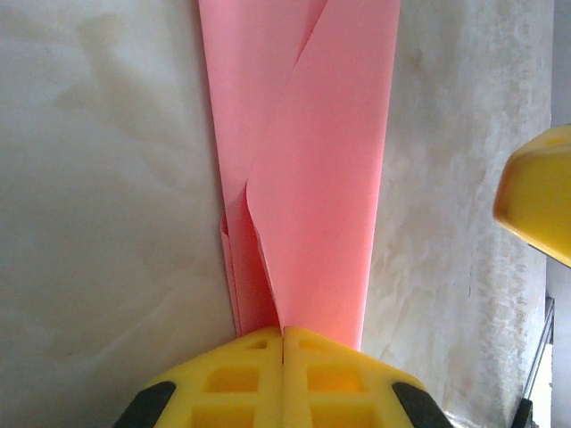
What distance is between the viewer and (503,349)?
12.39 inches

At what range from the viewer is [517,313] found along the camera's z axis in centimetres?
34.9

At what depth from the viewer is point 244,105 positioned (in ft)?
0.275

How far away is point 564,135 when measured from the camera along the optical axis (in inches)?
3.31

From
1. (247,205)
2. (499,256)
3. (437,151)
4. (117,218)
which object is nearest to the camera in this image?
(117,218)

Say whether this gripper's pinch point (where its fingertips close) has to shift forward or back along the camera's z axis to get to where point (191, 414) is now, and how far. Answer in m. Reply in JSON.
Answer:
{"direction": "back", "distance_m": 0.036}

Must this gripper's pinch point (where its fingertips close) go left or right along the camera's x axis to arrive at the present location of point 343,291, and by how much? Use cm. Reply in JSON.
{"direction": "right", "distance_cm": 2.0}

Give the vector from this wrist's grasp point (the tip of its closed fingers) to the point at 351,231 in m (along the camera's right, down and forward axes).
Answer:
(0.023, -0.029, 0.023)

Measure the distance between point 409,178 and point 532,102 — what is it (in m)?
0.285

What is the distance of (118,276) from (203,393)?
2.7cm

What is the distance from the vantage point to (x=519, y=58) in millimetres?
293

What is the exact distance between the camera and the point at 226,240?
85mm

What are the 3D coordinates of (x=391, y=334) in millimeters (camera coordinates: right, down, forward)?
(48, 51, 151)

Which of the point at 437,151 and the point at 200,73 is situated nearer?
the point at 200,73

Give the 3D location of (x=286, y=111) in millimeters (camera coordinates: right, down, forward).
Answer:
(2, -28, 94)

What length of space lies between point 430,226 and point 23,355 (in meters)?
0.167

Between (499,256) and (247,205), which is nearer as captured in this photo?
(247,205)

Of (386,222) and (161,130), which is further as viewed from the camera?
(386,222)

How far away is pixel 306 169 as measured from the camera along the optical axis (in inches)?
3.95

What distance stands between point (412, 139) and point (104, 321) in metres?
0.138

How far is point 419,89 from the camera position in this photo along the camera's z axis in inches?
6.19

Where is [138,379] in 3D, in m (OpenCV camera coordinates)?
(-0.029, 0.033, 0.071)

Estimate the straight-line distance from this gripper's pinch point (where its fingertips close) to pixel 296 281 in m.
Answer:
0.018

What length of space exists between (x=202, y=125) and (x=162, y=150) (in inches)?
0.45

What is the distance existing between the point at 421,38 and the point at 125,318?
16.2 cm

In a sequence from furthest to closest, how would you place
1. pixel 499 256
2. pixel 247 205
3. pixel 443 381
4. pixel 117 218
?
pixel 499 256
pixel 443 381
pixel 247 205
pixel 117 218

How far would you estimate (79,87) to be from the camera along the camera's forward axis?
2.37 inches
